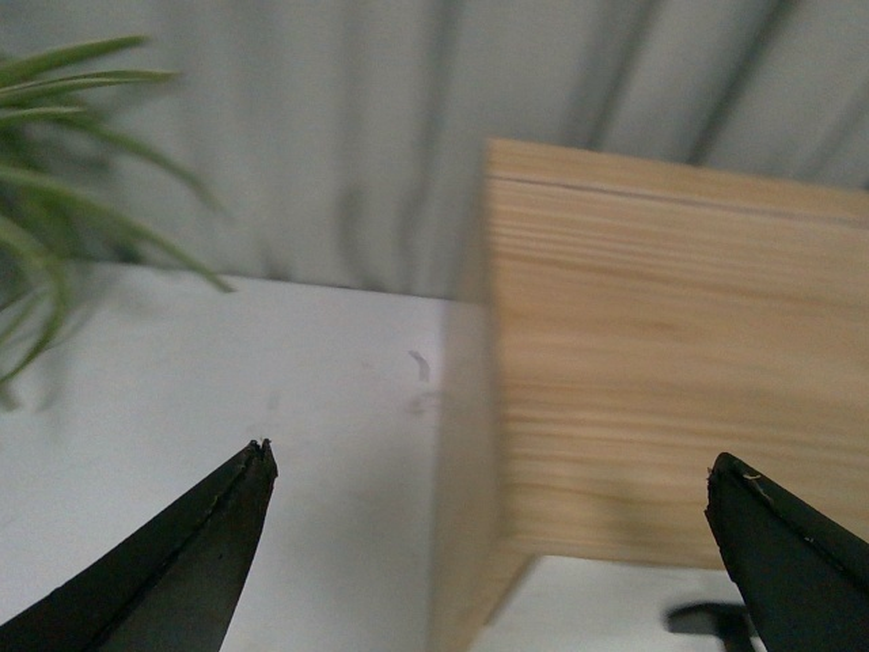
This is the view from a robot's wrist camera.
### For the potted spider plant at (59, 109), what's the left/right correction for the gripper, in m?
About 0.267 m to the left.

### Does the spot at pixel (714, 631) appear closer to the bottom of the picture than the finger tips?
Yes.

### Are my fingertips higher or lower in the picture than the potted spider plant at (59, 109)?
In the picture, the fingertips appear lower than the potted spider plant at (59, 109).

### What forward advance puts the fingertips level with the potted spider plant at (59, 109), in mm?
Roughly 322 mm.

